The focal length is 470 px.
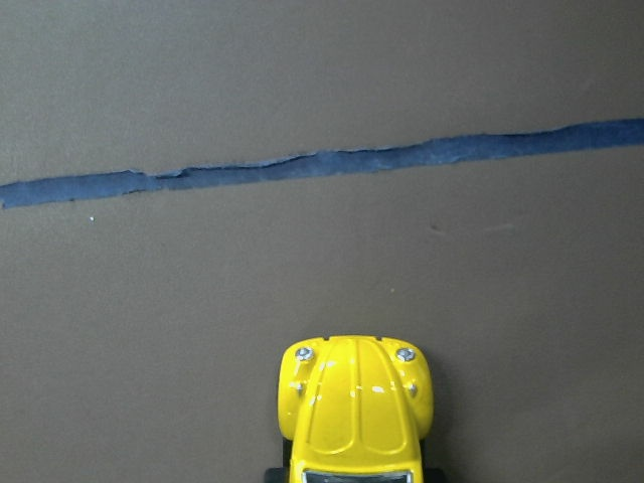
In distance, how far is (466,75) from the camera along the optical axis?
170 millimetres

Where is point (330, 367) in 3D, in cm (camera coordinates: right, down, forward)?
(0.2, 3.5, 13.4)

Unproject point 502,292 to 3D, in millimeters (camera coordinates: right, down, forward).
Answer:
(62, 17, 162)

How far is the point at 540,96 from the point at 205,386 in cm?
15.8

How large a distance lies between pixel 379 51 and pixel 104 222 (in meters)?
0.12

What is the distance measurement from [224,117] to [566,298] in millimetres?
137

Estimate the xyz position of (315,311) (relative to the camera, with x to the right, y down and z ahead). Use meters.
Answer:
(-0.002, 0.024, 0.164)

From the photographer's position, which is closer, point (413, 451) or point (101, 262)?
point (413, 451)

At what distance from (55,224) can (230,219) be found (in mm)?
65

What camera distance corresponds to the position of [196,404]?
0.535ft

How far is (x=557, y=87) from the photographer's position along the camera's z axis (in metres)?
0.17

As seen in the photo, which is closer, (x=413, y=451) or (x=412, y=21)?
(x=413, y=451)

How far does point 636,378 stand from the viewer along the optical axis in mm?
156

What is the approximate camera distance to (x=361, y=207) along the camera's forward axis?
167mm

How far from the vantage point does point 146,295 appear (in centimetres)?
16.8

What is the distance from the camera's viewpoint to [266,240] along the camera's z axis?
168 millimetres

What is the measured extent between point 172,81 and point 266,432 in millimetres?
132

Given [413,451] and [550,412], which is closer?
[413,451]

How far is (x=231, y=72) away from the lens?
0.575ft

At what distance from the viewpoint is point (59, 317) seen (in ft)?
0.55

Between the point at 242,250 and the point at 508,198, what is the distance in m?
0.10
